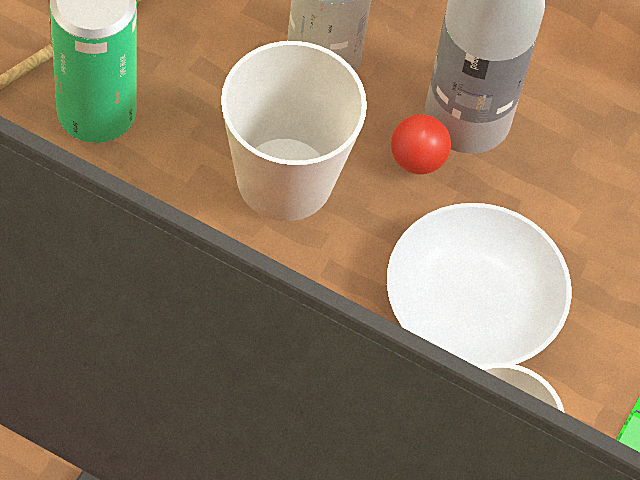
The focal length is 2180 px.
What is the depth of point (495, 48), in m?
1.356
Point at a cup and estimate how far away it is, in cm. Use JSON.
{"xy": [292, 124], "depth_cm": 144.7}
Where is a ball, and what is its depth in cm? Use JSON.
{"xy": [420, 144], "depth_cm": 142.7}
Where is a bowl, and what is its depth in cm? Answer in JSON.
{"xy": [480, 283], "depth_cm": 141.9}
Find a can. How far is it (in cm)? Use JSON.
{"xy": [94, 67], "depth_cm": 136.5}
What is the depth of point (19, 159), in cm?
95.0
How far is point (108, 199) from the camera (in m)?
0.938
